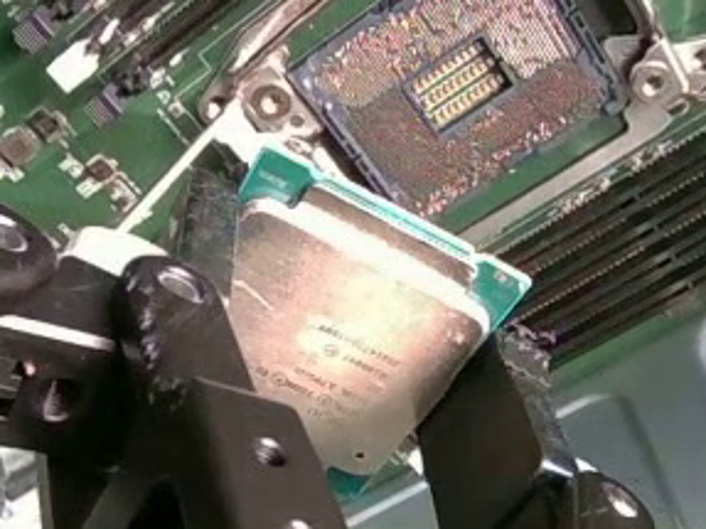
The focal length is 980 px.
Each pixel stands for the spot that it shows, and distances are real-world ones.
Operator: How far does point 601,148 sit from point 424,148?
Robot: about 0.042 m
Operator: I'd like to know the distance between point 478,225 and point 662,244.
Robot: about 0.047 m
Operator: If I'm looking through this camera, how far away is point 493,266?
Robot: about 0.147 m
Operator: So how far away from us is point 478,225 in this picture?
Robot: about 0.244 m
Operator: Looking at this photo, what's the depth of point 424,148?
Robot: about 0.232 m
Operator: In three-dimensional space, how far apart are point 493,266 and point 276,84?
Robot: about 0.091 m
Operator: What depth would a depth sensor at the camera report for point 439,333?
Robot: about 0.147 m
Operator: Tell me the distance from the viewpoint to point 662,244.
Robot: about 0.250 m
